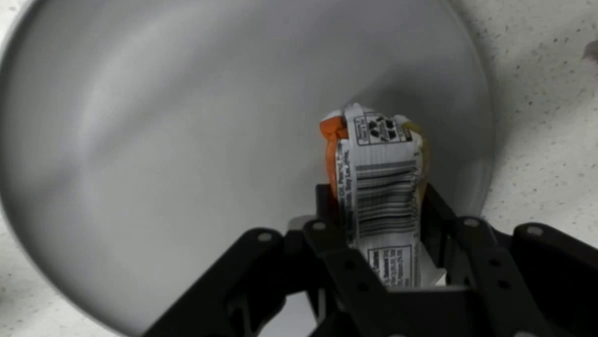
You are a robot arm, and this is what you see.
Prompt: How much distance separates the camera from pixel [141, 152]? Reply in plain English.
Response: Estimated at 20.0 cm.

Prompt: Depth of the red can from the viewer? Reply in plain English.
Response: I don't see any red can in this image.

